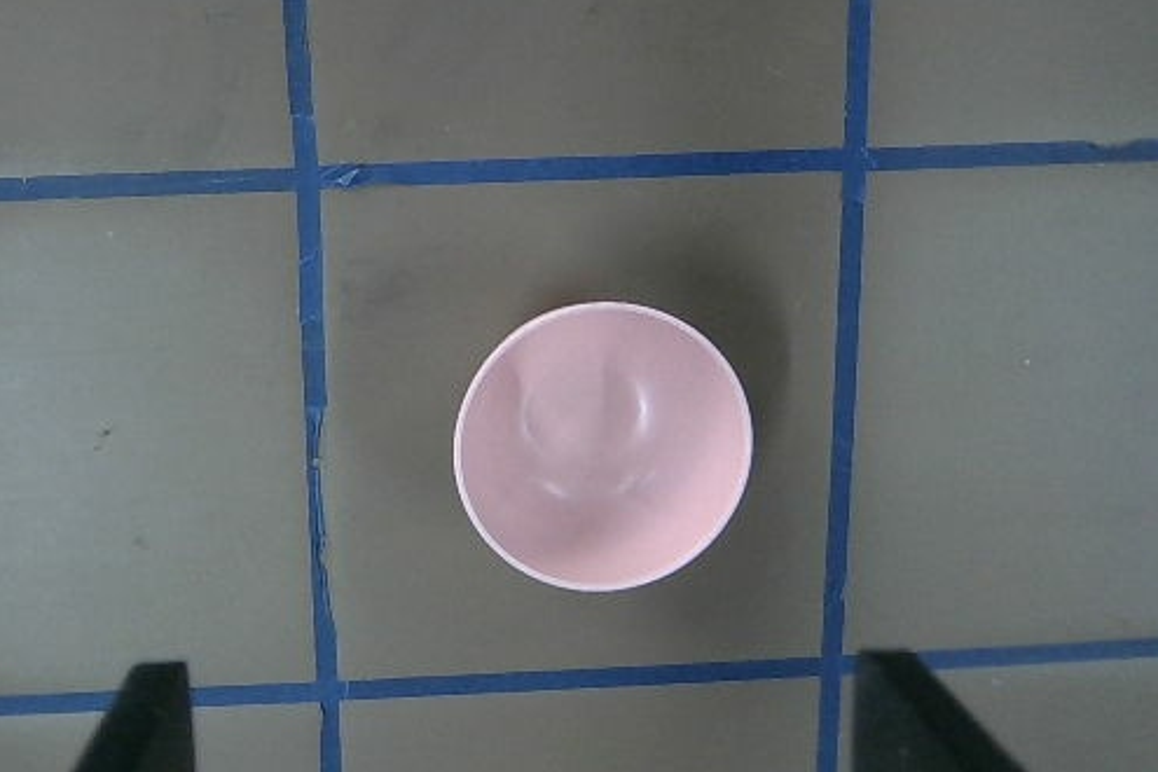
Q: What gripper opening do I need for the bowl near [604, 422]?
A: The bowl near [604, 422]: about 11.8 cm.
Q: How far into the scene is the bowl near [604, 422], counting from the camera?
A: It's about 48.2 cm away.
